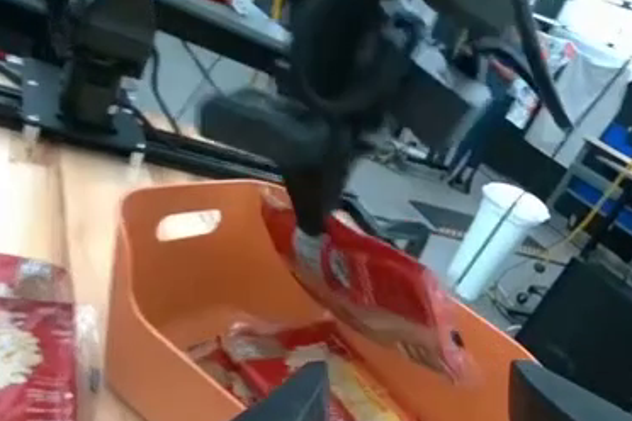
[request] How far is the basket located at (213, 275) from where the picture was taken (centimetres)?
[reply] Around 43.6cm.
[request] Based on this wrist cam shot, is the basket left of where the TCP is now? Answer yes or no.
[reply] Yes
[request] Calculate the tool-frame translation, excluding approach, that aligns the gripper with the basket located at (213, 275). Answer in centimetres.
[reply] Left by 13.8cm, then down by 8.9cm.
